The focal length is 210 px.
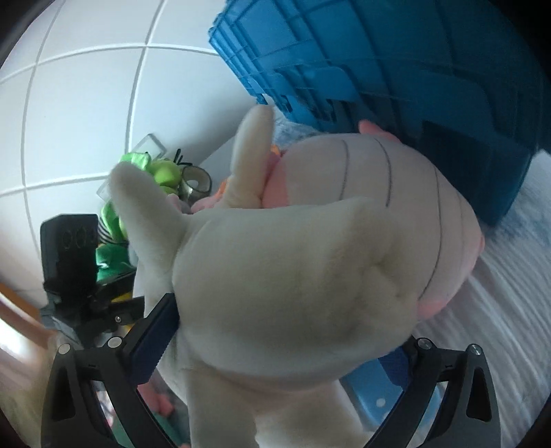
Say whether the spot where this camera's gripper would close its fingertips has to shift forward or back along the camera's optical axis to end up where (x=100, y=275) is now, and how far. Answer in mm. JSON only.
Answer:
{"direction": "forward", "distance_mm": 169}

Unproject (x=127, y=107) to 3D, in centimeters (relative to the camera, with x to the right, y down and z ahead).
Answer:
(-42.1, -37.6, 42.8)

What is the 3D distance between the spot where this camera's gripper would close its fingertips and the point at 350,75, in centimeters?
18.5

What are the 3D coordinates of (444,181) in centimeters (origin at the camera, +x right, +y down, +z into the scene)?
(9.3, -2.9, 8.4)

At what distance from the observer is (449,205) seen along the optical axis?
80mm

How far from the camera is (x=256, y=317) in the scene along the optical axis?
0.251 feet

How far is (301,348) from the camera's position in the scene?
7.0 centimetres

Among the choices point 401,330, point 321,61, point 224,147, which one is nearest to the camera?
point 401,330

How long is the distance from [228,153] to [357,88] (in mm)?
431

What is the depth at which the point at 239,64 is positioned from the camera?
0.301 meters

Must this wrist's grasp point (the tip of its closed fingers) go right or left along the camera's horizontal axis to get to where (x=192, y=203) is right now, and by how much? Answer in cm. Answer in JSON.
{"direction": "left", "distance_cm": 16.4}

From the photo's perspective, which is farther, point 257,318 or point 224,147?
point 224,147

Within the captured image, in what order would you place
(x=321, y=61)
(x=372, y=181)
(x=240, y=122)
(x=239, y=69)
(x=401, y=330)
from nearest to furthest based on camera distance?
(x=401, y=330) < (x=372, y=181) < (x=321, y=61) < (x=239, y=69) < (x=240, y=122)

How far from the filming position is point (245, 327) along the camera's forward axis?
0.077 m

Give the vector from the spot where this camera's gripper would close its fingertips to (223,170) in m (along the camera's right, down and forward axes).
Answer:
(-0.115, -0.190, 0.345)

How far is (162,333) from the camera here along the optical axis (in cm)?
7.9

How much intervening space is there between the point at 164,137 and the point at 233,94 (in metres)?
0.263

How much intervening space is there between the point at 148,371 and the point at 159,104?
67.4cm

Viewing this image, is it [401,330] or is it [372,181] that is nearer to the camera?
[401,330]

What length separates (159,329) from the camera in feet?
0.255

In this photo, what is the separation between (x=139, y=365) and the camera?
0.058 meters

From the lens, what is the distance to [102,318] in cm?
10.6

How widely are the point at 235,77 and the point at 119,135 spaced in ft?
1.346

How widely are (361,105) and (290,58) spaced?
0.105 meters

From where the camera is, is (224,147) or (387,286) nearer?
(387,286)

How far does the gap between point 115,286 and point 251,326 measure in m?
0.190

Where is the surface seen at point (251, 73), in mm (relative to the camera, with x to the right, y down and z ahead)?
(-36, -289, 297)
